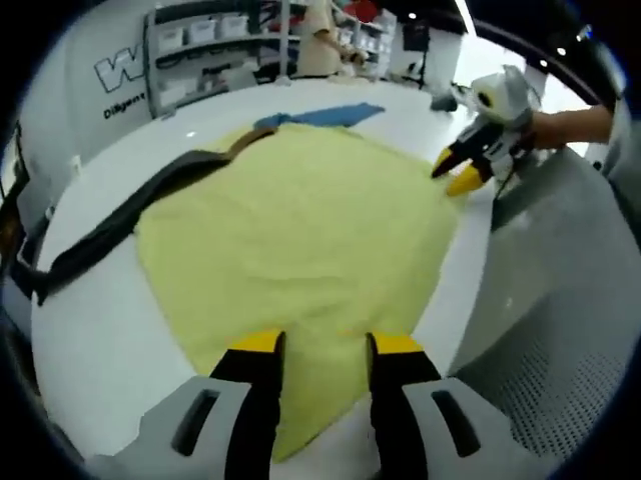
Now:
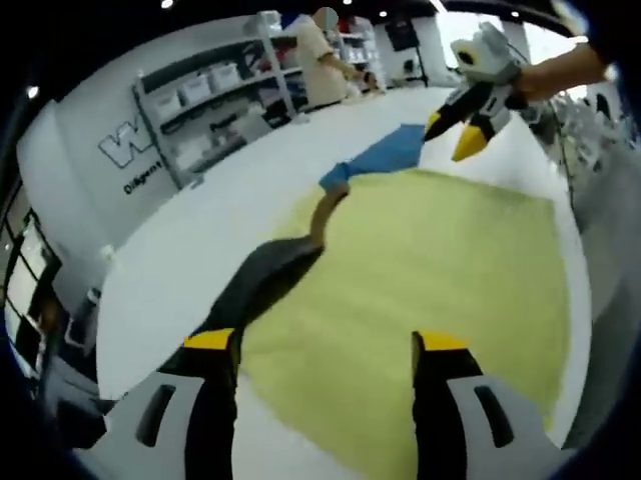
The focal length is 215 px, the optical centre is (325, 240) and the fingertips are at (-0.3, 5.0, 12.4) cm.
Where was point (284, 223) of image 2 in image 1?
[212, 143]
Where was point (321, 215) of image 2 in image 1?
[241, 143]
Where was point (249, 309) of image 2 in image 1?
[157, 191]
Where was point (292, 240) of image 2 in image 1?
[211, 152]
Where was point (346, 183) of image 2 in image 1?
[276, 126]
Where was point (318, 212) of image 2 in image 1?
[241, 140]
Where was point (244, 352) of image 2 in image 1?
[141, 217]
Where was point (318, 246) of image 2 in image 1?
[226, 159]
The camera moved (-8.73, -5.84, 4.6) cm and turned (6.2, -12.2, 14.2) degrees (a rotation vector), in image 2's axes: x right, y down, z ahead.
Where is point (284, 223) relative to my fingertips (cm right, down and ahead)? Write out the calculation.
In image 1: (212, 143)
Lens distortion: too large to triangulate
Depth by eye ~ 29.9 cm
Right of the camera = (x - centre x) * depth / focal length = (284 - 325) * 29.9 / 215 = -5.7 cm
Down from the camera = (y - centre y) * depth / focal length = (223 - 240) * 29.9 / 215 = -2.4 cm
From the fingertips = (right, down, depth) - fingertips = (-5.7, -2.4, 29.9) - (-0.3, 5.0, 12.4) = (-5.4, -7.4, 17.5) cm
Between the fingers? no
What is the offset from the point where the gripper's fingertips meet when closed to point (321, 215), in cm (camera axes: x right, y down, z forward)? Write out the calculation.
In image 1: (241, 143)
Lens distortion: too large to triangulate
Depth by eye ~ 28.5 cm
Right of the camera = (x - centre x) * depth / focal length = (321 - 325) * 28.5 / 215 = -0.5 cm
Down from the camera = (y - centre y) * depth / focal length = (215 - 240) * 28.5 / 215 = -3.3 cm
From the fingertips = (right, down, depth) - fingertips = (-0.5, -3.3, 28.5) - (-0.3, 5.0, 12.4) = (-0.2, -8.3, 16.1) cm
Between the fingers? no
